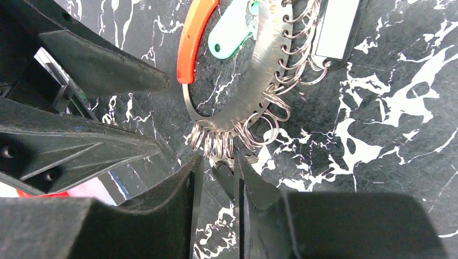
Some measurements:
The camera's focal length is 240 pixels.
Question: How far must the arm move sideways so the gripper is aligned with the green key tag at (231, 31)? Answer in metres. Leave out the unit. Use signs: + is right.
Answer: +0.01

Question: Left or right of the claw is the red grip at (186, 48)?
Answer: left

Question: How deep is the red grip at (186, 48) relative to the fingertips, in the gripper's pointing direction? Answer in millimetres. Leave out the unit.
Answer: 90

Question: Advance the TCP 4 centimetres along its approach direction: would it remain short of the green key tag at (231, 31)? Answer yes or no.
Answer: yes

